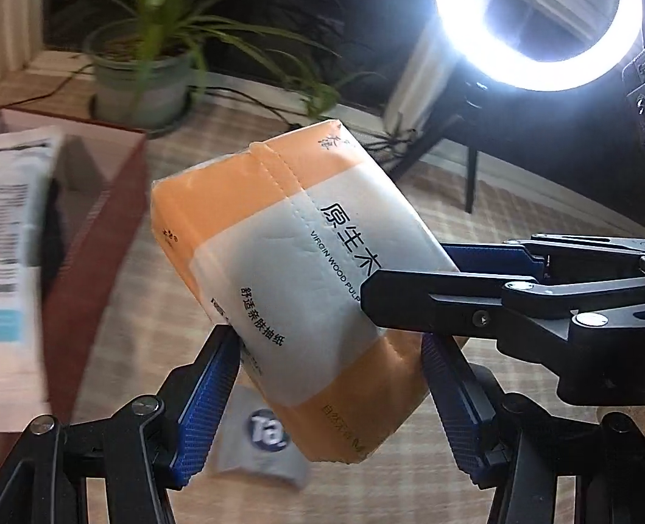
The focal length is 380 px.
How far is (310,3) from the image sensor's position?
43.7cm

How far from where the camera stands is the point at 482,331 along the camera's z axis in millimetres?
95

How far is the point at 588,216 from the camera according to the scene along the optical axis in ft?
2.323

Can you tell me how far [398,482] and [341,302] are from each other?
9.91 inches

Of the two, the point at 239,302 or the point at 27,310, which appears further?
the point at 27,310

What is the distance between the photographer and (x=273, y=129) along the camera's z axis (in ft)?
1.717

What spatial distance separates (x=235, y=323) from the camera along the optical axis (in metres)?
0.111

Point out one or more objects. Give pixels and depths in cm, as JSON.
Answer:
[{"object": "red box", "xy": [96, 242], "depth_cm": 24.5}, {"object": "tissue pack", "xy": [304, 279], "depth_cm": 11.7}]

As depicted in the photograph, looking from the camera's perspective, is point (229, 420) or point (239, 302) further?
point (229, 420)

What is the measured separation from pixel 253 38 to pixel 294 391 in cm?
47.5

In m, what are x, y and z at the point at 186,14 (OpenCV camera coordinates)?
(-0.173, -0.302, 0.367)

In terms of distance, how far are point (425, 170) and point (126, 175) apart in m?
0.453

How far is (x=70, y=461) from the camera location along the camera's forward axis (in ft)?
0.202

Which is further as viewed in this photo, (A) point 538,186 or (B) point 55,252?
(A) point 538,186

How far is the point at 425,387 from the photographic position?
0.124 metres

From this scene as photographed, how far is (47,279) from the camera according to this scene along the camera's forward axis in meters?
0.189

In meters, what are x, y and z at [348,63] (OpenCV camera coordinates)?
(0.038, -0.300, 0.509)

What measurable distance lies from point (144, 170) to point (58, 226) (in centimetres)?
11.9
